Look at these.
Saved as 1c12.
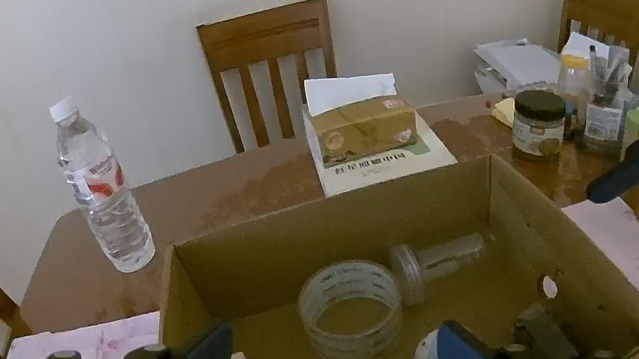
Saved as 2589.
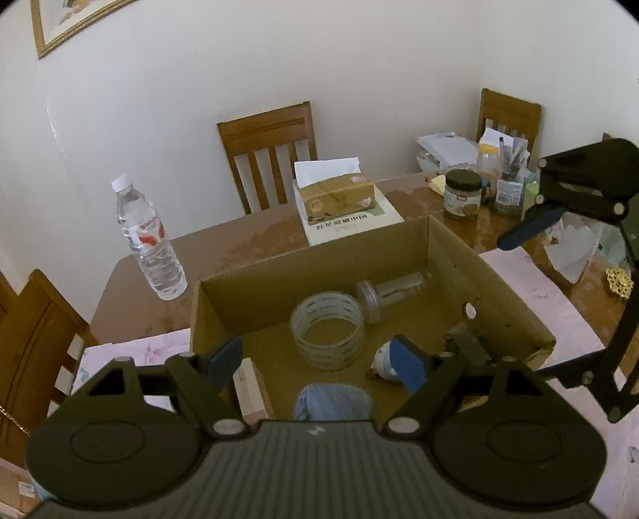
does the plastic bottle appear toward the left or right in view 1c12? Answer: left
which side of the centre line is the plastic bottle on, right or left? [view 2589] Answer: left
